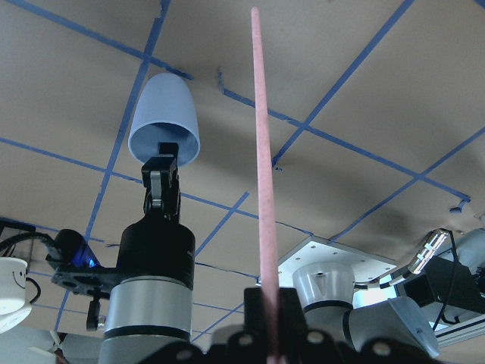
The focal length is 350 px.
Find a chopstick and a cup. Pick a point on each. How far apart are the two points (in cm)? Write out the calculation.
Chopstick: at (262, 152), depth ≈ 20.1 cm
Cup: at (163, 114), depth ≈ 38.9 cm
Offset across the image ≈ 11.5 cm
Depth offset = 38.9 - 20.1 = 18.8 cm
Straight-line distance = √(offset across the image² + depth offset²) = √(11.5² + 18.8²) = 22.0 cm
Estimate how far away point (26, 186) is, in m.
0.631
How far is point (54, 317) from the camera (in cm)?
113.6
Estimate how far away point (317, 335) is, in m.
0.113
